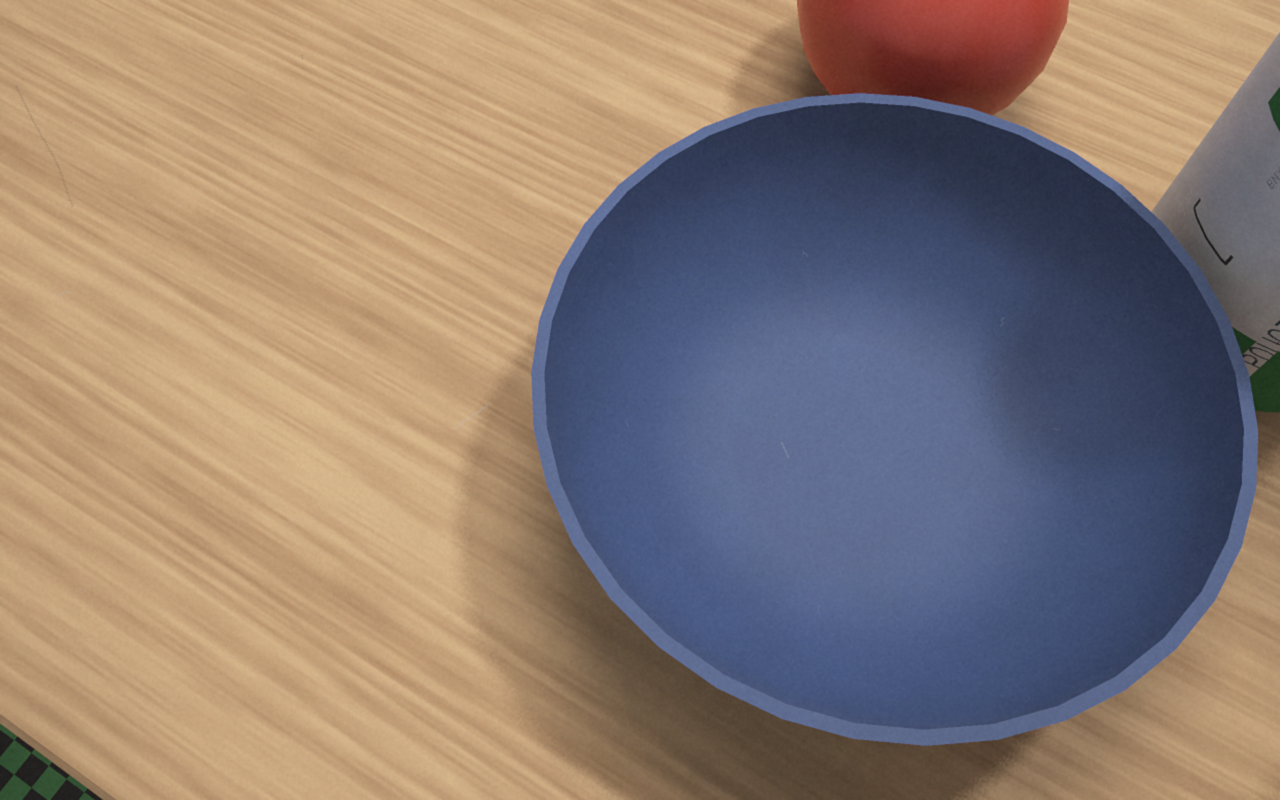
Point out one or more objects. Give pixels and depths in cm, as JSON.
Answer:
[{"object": "bowl", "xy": [894, 419], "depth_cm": 28.9}]

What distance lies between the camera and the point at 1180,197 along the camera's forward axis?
0.271 metres

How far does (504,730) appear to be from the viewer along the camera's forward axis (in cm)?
25.9

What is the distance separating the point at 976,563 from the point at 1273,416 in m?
0.098

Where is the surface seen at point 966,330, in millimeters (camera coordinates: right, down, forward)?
(90, -19, 296)

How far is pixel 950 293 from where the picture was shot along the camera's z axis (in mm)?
297

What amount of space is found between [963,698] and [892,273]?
12.0cm

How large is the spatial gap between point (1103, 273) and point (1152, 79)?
108 mm

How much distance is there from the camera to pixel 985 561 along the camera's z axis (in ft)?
0.887

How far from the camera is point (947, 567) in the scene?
0.270m

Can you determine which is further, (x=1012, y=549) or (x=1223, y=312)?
(x=1012, y=549)

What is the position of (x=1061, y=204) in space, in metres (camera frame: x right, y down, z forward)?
(0.108, -0.050, 0.276)

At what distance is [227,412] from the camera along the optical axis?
11.67 inches

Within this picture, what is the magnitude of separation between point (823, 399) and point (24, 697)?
21.6cm

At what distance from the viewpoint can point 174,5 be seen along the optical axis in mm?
361

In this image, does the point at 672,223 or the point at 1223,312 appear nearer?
the point at 1223,312

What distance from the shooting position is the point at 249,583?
0.904ft

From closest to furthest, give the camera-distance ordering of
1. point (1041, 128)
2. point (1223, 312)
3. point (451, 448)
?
point (1223, 312)
point (451, 448)
point (1041, 128)
